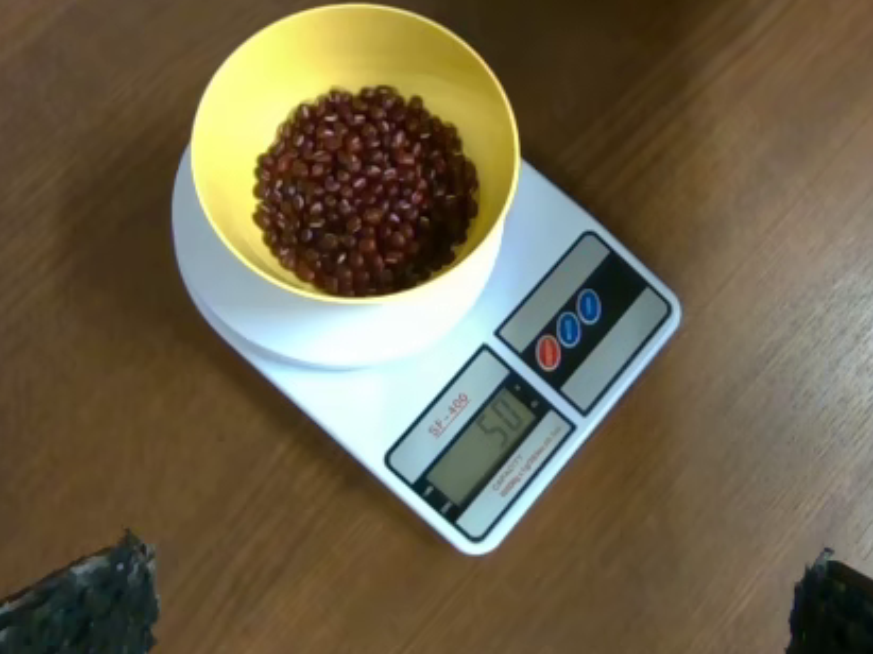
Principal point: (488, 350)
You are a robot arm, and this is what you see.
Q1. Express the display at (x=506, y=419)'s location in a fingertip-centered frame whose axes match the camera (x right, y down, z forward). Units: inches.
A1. (0.4, -0.1, 8.2)

